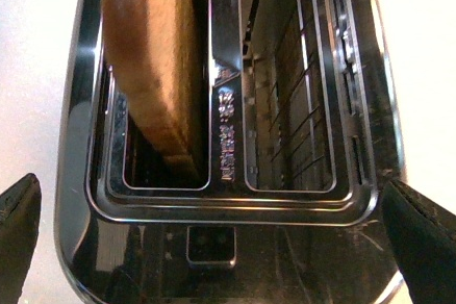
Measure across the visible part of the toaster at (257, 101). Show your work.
Physical span ≈ 15.1 cm
Endpoints: (65, 101), (393, 101)
Apparent span = 393 - 65 = 328 px
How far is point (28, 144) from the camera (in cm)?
38.8
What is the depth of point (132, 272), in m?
0.164
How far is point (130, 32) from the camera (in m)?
0.158
